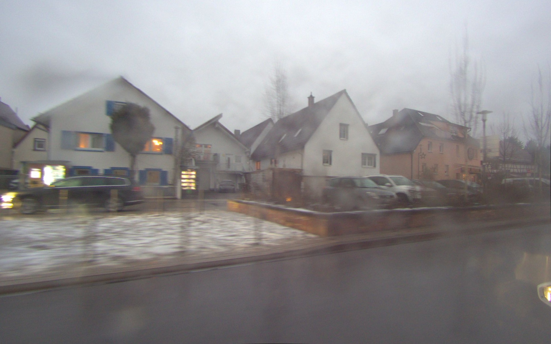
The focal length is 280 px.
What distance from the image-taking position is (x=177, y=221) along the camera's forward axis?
27.7 feet

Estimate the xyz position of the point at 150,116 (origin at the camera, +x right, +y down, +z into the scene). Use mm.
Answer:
(-8994, -3912, 20017)

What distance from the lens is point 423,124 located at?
40.0 m

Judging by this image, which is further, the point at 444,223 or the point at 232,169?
the point at 232,169

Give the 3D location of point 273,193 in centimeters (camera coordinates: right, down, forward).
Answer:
(-13, 67, 992)

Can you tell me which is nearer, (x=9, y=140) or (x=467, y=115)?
(x=467, y=115)

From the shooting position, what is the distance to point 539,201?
11.7 metres

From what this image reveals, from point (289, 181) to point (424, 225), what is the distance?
4.57 meters

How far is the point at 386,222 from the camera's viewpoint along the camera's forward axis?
7392mm

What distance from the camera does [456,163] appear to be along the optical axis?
38.0 meters

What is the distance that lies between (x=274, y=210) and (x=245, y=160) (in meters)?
29.7

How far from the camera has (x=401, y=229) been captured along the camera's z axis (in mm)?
7257

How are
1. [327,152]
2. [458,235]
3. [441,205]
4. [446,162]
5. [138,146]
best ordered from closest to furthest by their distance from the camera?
[458,235], [441,205], [138,146], [327,152], [446,162]

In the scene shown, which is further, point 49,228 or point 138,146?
point 138,146

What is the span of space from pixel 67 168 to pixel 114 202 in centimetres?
1191

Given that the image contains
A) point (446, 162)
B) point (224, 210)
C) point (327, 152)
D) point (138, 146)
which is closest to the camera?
point (224, 210)

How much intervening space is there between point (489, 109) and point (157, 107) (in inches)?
784

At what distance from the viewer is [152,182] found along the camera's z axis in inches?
791

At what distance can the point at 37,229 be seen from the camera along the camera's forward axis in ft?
24.0

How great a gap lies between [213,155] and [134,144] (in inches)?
695

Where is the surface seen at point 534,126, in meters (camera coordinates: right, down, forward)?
(12.58, -2.25, 13.83)

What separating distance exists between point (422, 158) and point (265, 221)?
104 ft

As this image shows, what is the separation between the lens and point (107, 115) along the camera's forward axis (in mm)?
19037
